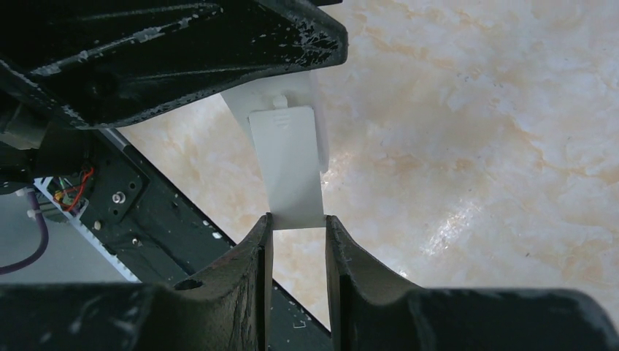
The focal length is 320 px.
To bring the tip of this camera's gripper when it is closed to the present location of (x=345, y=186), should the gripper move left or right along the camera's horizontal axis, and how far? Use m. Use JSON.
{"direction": "right", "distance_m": 0.038}

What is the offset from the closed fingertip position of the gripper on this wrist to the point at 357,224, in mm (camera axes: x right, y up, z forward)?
(50, -25, 156)

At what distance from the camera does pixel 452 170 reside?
10.98 inches

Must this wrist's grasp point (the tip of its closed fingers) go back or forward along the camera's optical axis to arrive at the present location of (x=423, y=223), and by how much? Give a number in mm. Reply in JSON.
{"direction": "forward", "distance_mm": 141}

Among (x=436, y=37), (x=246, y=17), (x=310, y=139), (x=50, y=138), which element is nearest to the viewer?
(x=246, y=17)

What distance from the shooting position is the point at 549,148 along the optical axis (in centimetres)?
25.9

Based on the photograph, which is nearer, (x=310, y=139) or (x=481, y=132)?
(x=310, y=139)

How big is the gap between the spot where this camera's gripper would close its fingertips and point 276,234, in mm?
184

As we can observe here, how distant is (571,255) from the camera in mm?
265

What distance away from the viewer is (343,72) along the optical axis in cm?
29.0

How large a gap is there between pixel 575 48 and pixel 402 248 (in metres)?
0.214

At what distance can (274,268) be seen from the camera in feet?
1.085

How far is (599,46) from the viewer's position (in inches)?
9.56

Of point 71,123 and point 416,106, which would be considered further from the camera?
point 416,106

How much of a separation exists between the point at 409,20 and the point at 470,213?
17.8 cm

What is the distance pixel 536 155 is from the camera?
262 millimetres

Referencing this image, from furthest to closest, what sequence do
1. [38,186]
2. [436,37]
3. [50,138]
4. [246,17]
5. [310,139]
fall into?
1. [38,186]
2. [50,138]
3. [436,37]
4. [310,139]
5. [246,17]

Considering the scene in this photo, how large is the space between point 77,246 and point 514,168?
1.589 feet

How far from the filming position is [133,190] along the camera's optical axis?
348 mm

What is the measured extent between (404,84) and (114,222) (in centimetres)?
34.5

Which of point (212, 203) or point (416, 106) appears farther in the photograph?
point (212, 203)

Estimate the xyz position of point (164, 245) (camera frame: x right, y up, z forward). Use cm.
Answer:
(-16.4, -7.6, 35.4)

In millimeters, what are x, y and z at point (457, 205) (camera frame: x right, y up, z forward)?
(132, -25, 282)

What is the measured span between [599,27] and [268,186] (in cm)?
29.0

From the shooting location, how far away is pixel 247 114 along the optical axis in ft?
0.405

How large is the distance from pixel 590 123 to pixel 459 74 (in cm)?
10.9

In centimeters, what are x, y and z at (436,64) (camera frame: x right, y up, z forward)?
(11.0, 9.7, 27.1)
